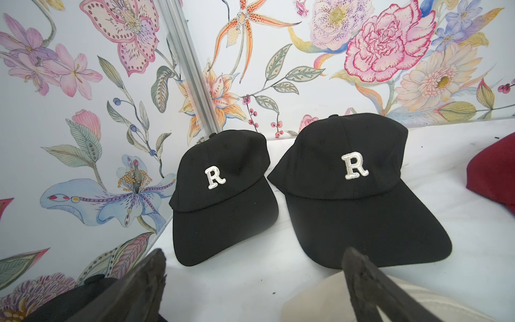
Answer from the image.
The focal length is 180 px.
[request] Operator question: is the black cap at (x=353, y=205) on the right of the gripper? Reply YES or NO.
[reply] YES
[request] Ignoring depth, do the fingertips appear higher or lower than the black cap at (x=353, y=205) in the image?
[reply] lower
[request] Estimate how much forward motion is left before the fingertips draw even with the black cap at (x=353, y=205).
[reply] 11.3 centimetres
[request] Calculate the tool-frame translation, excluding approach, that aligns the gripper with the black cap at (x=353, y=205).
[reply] right by 12.2 centimetres / down by 6.3 centimetres
